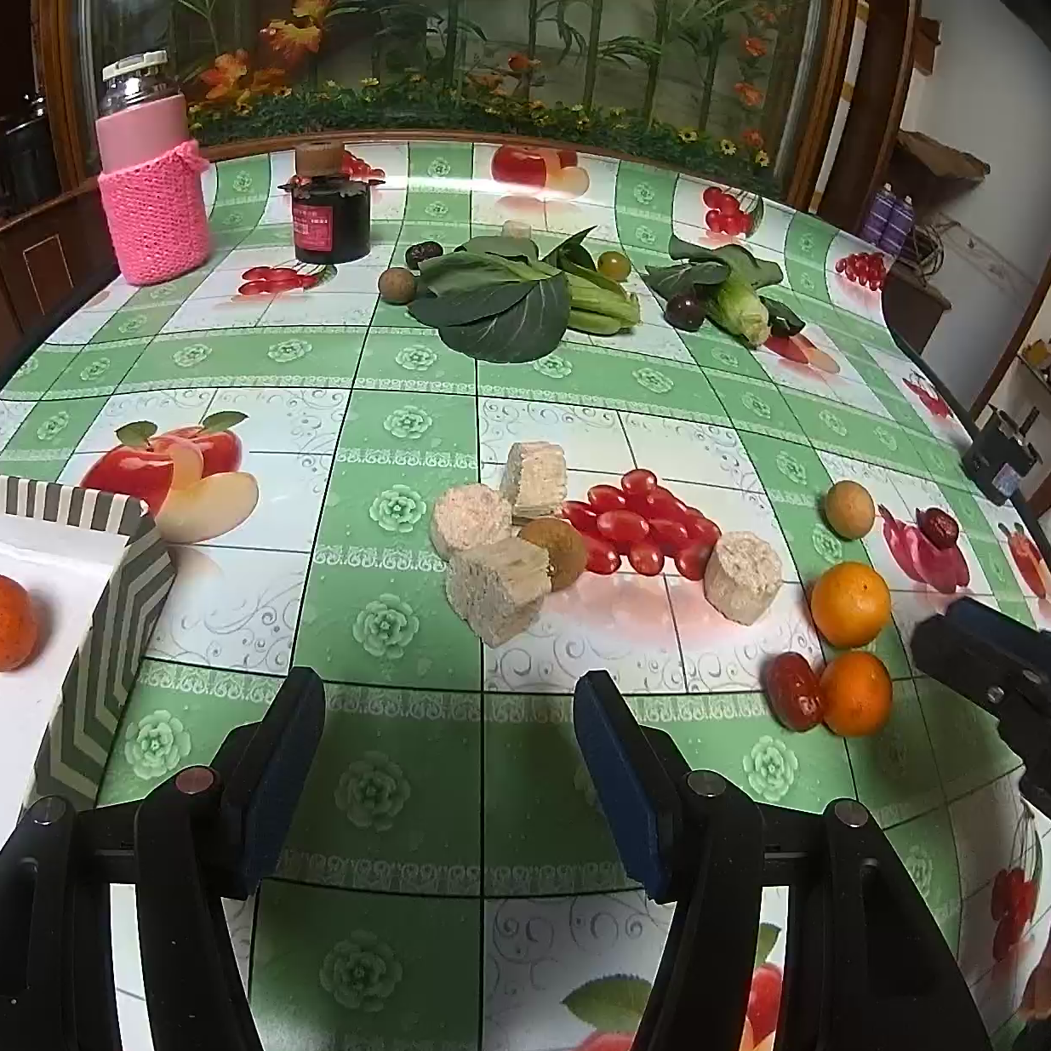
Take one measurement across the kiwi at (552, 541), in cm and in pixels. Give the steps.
Actual span ≈ 2.3 cm
Edges: (539, 519), (576, 578)
Apparent span = √((576 - 539)² + (578 - 519)²) = 70 px
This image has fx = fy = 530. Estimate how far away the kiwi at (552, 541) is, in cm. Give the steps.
Distance from the camera = focal length · actual span / apparent span = 530 · 2.3 / 70 = 17.4 cm
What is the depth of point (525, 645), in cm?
16.2
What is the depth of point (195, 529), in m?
0.181
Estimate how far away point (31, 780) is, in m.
0.087
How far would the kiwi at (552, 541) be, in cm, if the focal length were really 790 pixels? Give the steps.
Distance from the camera = focal length · actual span / apparent span = 790 · 2.3 / 70 = 26.0 cm
